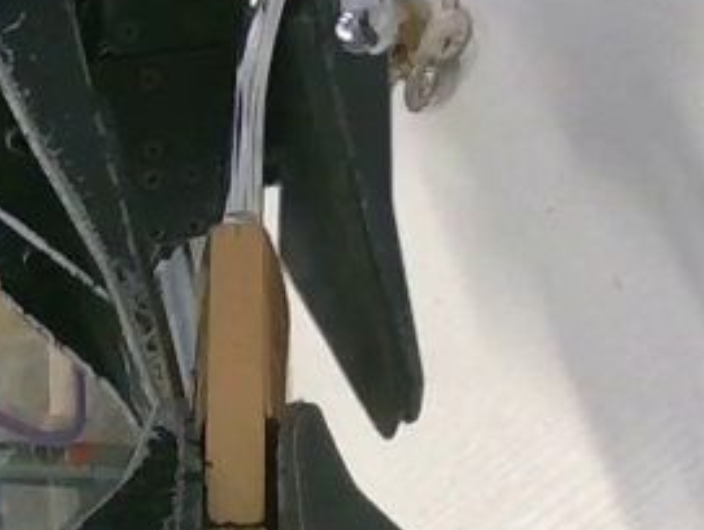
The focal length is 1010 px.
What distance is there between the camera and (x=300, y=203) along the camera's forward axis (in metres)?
0.219

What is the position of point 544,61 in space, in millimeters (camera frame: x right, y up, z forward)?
(56, 60, 309)

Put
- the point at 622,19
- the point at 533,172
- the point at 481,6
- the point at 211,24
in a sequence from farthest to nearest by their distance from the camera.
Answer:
the point at 481,6 > the point at 533,172 > the point at 622,19 > the point at 211,24

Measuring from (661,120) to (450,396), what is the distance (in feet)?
0.349

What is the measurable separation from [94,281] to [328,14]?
2.87 inches

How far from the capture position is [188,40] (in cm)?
21.6

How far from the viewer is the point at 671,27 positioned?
0.891ft

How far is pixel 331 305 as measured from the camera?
0.697 ft

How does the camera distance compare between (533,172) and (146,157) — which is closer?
(146,157)

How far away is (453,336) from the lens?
325 millimetres

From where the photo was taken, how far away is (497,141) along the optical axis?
32.0 centimetres

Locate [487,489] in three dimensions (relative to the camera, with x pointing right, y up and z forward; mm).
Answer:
(40, -67, 304)

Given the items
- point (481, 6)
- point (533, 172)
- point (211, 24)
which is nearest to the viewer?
point (211, 24)

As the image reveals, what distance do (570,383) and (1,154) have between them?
6.43 inches

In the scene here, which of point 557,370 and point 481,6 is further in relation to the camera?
point 481,6

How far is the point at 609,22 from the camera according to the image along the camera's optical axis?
28.9 centimetres

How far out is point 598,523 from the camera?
268mm

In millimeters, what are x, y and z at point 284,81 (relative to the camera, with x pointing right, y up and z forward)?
(-15, 38, 214)

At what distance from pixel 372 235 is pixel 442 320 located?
0.141 meters

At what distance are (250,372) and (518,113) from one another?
193mm

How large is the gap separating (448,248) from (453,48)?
0.066 metres

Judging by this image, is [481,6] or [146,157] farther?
[481,6]

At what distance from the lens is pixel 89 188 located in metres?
0.179
